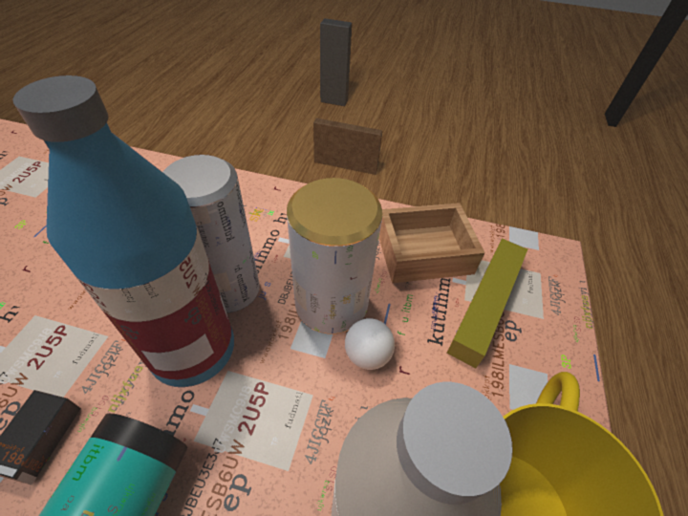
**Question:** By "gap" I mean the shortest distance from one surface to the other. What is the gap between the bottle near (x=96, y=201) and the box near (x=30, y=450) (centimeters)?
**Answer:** 5

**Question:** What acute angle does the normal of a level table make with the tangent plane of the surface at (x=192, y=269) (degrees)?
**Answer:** 0

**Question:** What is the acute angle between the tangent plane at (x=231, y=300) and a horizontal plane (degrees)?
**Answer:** 90

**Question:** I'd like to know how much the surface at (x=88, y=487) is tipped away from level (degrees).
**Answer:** 0

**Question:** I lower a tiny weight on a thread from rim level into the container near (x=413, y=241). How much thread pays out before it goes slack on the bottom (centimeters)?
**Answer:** 3

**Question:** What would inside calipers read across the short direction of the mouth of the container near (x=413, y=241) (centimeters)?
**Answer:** 6

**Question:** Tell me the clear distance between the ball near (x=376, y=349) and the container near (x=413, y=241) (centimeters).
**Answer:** 6

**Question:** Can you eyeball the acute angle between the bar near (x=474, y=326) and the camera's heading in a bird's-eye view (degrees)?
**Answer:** 28

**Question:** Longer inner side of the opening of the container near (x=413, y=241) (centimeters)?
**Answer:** 7

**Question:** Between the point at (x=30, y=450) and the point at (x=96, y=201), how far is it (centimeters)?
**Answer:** 19

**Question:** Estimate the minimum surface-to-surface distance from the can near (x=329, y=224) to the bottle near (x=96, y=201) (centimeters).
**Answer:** 6

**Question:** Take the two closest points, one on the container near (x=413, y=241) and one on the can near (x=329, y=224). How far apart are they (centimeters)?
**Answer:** 3

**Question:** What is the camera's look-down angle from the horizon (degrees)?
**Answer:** 50

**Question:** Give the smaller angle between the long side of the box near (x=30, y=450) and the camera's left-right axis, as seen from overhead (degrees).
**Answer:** 78

